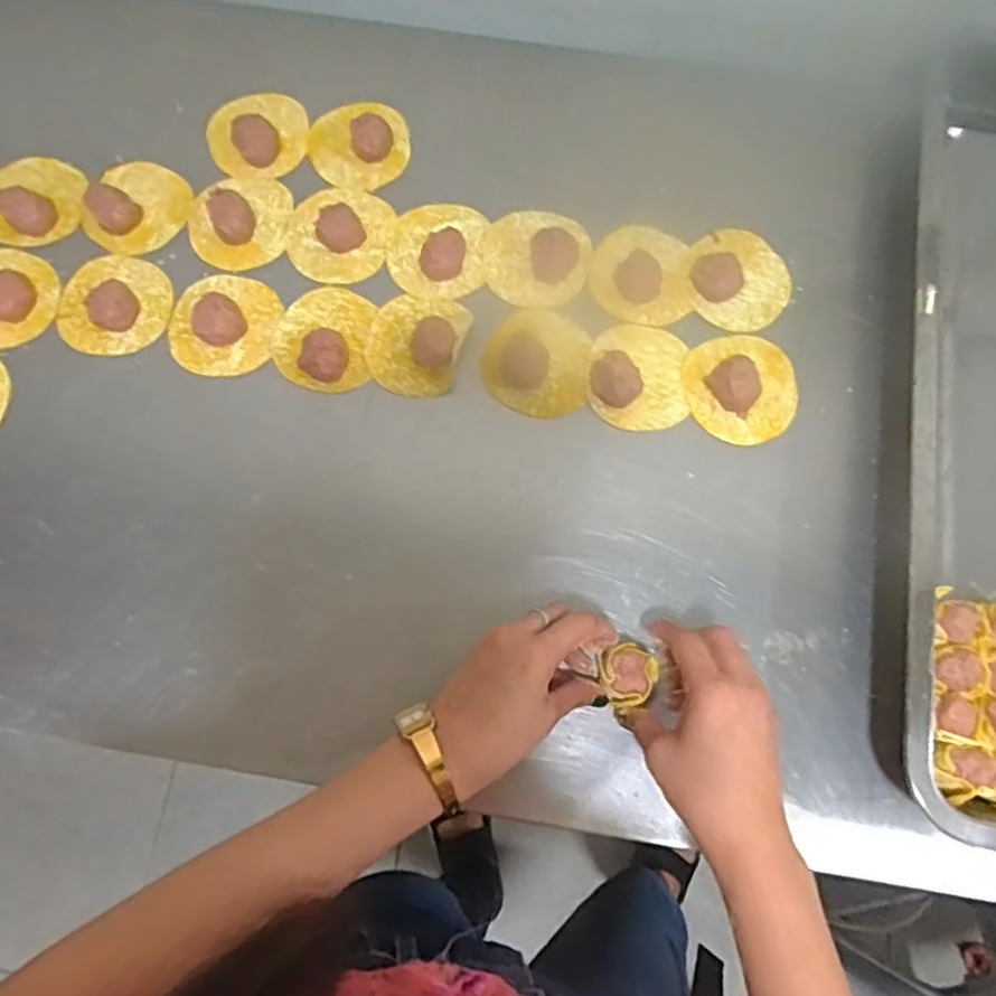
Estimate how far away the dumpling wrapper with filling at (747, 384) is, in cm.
50.6
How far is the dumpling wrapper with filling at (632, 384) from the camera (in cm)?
50.9
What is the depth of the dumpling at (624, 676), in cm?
44.2
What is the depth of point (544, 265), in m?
0.53
